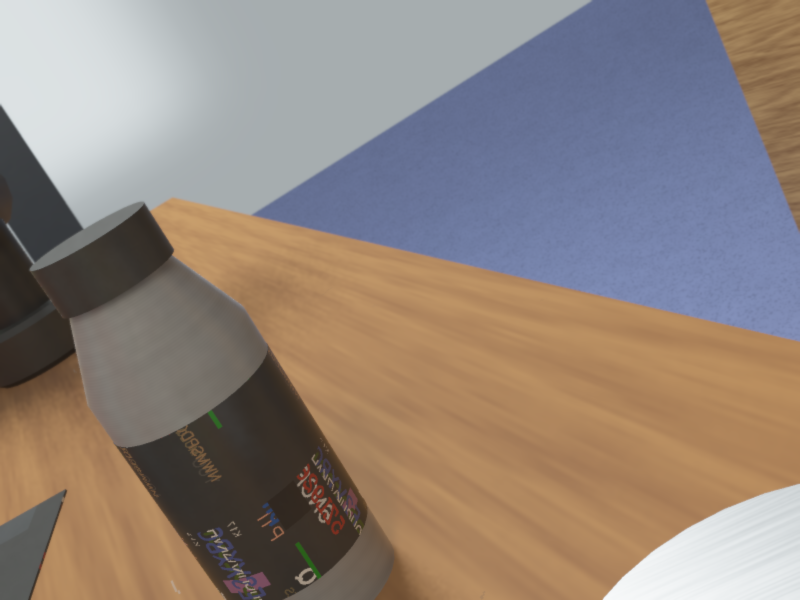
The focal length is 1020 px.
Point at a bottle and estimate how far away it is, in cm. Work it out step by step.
Location: (211, 419)
Endpoints: (135, 473), (287, 376)
Apparent size = √((287 - 135)² + (473 - 376)²) = 180 px
Real size ≈ 4.2 cm
Depth = focal length × real size / apparent size = 1020 × 4.2 / 180 = 23.8 cm
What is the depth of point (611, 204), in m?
2.575
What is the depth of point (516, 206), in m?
2.942
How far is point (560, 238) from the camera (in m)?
2.543
